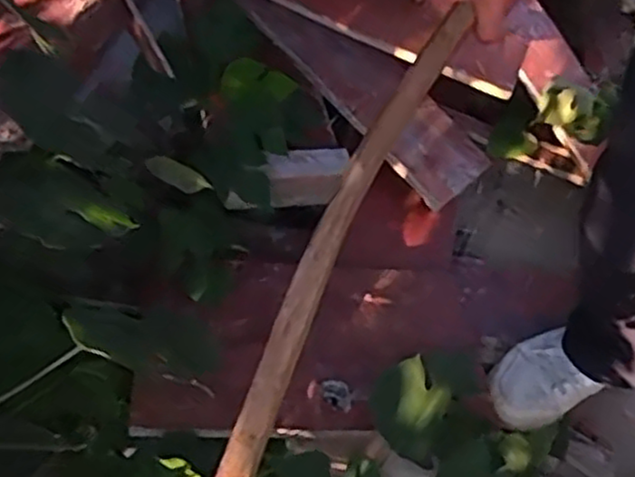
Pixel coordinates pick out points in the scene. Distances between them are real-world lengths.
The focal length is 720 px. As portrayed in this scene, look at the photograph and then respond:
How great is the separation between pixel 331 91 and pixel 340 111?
4.9cm

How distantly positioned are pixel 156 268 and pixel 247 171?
0.18 meters

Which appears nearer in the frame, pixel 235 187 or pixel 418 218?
pixel 235 187

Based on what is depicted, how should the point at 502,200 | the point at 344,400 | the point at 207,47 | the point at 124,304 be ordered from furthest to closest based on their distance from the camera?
the point at 502,200 → the point at 207,47 → the point at 124,304 → the point at 344,400

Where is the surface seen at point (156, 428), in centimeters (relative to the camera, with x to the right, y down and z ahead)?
(-16.9, 20.0, 76.9)

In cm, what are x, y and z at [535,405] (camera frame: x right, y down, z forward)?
(28.7, 22.0, 93.0)

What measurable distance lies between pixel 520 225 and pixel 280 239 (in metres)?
0.41

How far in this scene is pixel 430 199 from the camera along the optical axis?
113.3 cm

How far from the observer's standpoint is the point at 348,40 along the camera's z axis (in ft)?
3.93

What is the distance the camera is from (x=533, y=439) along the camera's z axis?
74.4cm

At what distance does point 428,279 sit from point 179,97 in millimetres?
444

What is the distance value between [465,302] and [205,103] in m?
0.49

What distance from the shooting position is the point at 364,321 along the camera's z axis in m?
0.95

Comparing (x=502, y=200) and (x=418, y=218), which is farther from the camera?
(x=502, y=200)

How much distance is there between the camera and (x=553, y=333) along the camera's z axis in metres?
0.98

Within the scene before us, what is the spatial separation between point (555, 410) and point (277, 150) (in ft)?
1.70

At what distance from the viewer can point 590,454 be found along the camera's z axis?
93.9 centimetres

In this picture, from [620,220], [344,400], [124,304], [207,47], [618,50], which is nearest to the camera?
[620,220]

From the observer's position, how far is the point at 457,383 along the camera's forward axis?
0.87m

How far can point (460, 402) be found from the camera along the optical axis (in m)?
0.84

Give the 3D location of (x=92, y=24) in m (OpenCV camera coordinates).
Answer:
(-0.319, -0.304, 1.073)

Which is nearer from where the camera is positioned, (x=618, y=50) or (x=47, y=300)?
(x=47, y=300)

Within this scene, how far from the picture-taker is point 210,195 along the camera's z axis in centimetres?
95.8
